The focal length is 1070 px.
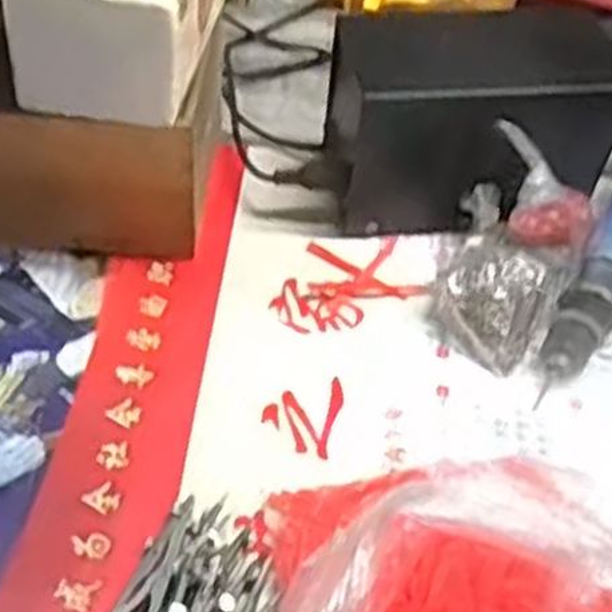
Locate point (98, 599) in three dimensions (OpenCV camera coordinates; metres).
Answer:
(-0.095, 0.134, 0.476)

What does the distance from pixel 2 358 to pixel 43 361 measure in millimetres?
23

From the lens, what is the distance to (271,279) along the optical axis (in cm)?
63.0

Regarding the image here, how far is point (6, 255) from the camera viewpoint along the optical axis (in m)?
0.64

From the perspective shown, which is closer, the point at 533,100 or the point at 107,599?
the point at 107,599

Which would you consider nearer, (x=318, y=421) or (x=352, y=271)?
(x=318, y=421)

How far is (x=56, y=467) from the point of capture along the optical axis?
52.7 centimetres

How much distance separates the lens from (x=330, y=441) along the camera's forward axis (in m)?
0.55

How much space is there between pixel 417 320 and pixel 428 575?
18.7cm

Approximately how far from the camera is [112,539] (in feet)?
1.64

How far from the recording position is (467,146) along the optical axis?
630 mm

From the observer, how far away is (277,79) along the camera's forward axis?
2.534ft

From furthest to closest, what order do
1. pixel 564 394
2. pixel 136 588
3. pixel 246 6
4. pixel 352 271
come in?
1. pixel 246 6
2. pixel 352 271
3. pixel 564 394
4. pixel 136 588

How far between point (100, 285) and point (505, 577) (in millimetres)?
294

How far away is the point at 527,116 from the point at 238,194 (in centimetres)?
18.2

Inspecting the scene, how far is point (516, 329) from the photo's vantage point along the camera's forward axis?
1.931 ft

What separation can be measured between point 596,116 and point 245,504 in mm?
305

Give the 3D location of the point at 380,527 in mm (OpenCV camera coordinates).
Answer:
(28, 85, 408)

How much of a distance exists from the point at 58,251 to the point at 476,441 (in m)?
0.27

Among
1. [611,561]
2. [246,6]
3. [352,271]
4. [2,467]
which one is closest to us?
[611,561]

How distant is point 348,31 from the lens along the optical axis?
2.148 feet

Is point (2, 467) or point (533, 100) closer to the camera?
point (2, 467)

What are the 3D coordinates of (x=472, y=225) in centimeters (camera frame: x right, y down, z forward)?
(9.9, -4.8, 65.3)
